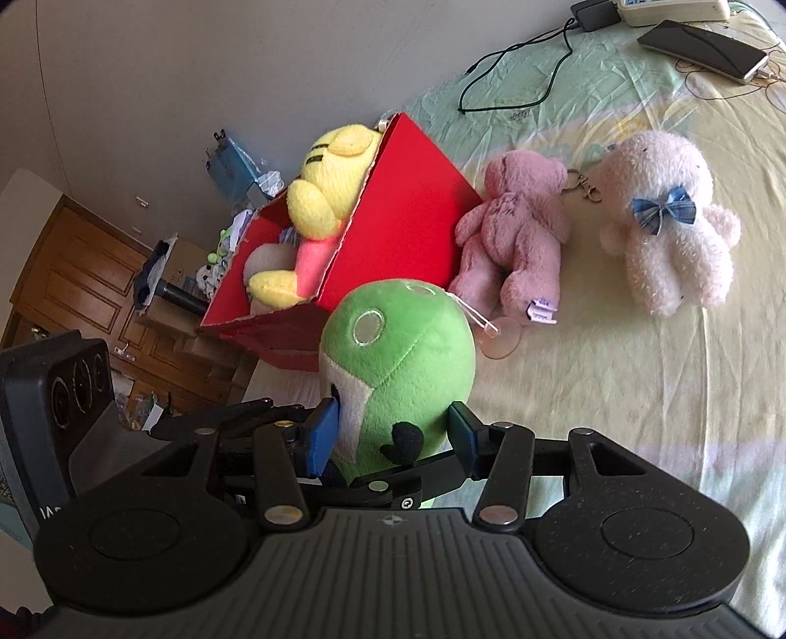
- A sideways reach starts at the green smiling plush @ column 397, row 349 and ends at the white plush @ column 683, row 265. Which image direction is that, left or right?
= right
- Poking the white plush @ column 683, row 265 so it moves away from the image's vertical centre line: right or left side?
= left
